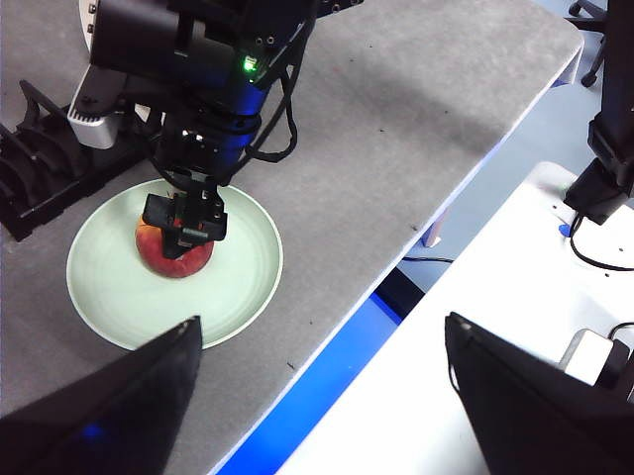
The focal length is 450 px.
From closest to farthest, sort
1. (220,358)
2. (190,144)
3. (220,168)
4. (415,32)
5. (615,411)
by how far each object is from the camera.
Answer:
(615,411)
(190,144)
(220,168)
(220,358)
(415,32)

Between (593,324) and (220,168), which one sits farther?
(593,324)

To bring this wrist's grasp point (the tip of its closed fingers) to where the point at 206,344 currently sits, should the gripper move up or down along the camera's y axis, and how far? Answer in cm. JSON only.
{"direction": "down", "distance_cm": 6.9}

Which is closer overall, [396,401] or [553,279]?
[396,401]

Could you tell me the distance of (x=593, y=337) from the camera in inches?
13.85

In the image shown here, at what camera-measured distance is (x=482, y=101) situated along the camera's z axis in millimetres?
683

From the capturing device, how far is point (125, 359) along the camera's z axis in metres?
0.101

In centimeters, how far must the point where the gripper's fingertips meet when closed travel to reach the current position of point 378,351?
33.3

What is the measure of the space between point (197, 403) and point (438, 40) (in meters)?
0.668

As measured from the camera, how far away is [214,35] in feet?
0.878

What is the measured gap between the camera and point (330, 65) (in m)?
0.677

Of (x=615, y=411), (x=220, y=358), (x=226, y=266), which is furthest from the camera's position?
(x=226, y=266)

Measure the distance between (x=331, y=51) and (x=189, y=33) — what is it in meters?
0.475

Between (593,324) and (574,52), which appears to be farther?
(574,52)

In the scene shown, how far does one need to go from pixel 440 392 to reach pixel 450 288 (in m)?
0.116

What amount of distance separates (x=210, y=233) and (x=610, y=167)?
42.5cm

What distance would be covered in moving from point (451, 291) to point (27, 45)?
2.096 feet

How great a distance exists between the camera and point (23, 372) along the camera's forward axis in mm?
389

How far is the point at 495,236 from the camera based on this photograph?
21.40 inches

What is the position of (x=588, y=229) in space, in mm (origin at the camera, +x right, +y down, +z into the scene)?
(328, -11, 562)

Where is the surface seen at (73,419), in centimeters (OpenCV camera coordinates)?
(-4.3, 3.1, 7.8)

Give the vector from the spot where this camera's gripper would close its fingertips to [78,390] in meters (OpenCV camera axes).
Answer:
(-0.048, 0.003, -0.045)

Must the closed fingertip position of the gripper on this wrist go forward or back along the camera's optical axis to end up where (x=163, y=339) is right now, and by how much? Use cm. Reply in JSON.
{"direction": "back", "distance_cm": 2.1}

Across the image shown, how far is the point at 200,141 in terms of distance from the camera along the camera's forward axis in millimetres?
322

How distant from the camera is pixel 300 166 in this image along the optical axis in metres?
0.562

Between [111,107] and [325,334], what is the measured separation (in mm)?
273

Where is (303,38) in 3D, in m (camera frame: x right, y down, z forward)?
(-0.013, -0.127, 0.286)
